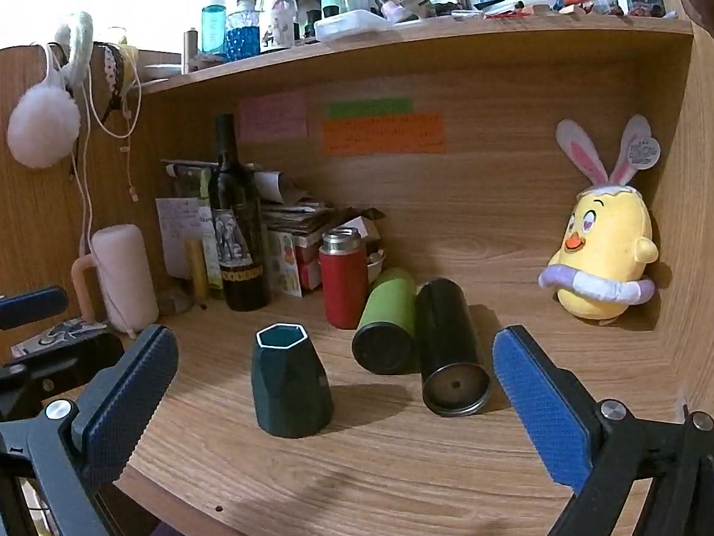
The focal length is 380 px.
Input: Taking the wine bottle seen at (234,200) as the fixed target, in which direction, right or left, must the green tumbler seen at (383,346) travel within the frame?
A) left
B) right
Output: A) left
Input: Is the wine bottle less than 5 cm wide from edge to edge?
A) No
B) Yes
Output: A) No
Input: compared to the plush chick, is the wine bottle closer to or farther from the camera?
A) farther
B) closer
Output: A) farther
